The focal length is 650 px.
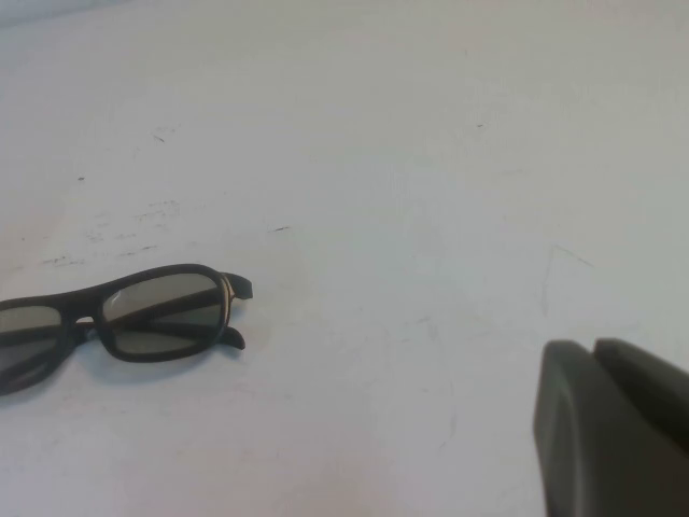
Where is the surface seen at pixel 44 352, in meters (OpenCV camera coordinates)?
(-0.156, 0.042, 0.346)

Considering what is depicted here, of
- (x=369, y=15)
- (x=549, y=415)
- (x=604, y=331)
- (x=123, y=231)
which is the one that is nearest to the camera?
(x=549, y=415)

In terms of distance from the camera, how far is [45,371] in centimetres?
34.7

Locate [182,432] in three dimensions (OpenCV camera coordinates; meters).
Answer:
(-0.075, 0.075, 0.309)

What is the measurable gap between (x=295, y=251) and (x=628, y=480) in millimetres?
336

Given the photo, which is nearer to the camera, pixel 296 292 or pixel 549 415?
pixel 549 415

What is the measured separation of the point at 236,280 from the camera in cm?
36.8

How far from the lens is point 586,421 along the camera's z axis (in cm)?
8.8

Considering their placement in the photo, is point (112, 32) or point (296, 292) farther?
point (112, 32)

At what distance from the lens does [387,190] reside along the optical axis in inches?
16.76

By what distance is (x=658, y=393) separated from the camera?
9.3 cm

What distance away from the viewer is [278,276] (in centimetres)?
38.0

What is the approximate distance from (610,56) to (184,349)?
0.388m

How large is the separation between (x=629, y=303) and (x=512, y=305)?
0.179 feet

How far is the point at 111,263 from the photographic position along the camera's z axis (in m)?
0.416

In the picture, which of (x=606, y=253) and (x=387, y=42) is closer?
(x=606, y=253)

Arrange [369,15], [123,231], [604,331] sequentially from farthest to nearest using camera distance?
[369,15] → [123,231] → [604,331]

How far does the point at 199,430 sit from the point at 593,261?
0.219 meters

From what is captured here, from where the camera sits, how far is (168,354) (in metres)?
0.337

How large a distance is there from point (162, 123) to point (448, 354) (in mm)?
347

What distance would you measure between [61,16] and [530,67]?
1.877ft

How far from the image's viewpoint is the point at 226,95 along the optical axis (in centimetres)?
56.7

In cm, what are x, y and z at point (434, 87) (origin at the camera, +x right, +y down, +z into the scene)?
(7.2, -14.5, 51.5)
